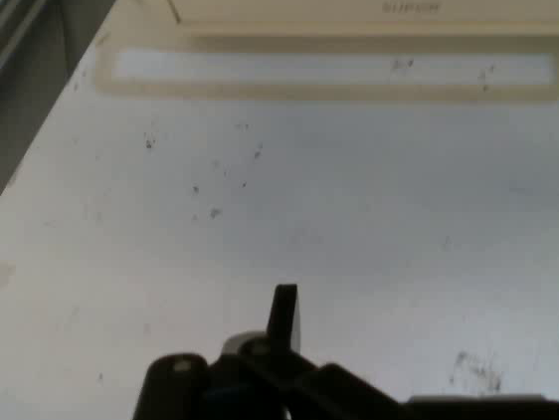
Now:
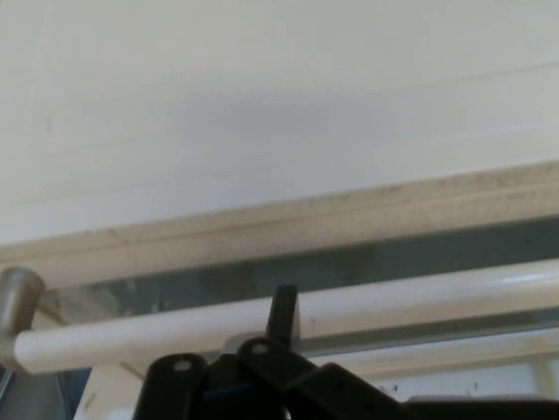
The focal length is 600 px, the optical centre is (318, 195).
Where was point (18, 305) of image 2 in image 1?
out of view
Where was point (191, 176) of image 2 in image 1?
out of view
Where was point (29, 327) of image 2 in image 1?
out of view
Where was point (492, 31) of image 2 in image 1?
out of view
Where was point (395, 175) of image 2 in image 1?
out of view
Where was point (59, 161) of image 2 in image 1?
out of view
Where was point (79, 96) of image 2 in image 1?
out of view
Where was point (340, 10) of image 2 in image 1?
out of view
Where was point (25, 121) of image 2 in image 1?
out of view
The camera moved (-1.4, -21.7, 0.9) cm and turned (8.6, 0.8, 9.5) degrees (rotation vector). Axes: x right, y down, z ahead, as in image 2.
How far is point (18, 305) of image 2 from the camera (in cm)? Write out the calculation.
Same point in image 1: out of view, so can't triangulate
Depth by eye ≈ 30.0 cm
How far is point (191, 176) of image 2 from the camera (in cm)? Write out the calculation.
Same point in image 1: out of view, so can't triangulate
Depth by eye ≈ 29.8 cm
